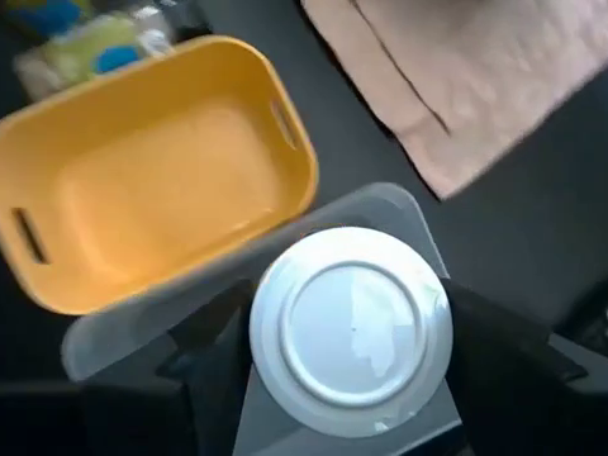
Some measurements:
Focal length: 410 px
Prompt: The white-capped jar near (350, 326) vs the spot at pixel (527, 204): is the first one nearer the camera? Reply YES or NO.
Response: YES

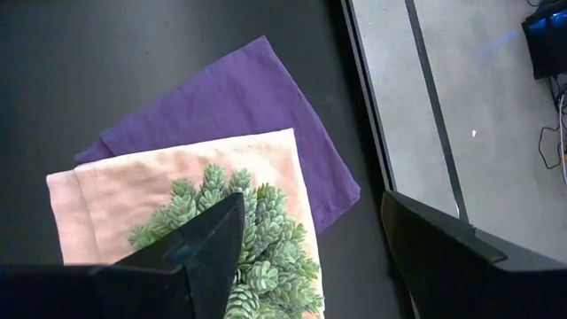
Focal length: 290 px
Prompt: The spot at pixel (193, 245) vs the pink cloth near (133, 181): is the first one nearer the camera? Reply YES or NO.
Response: YES

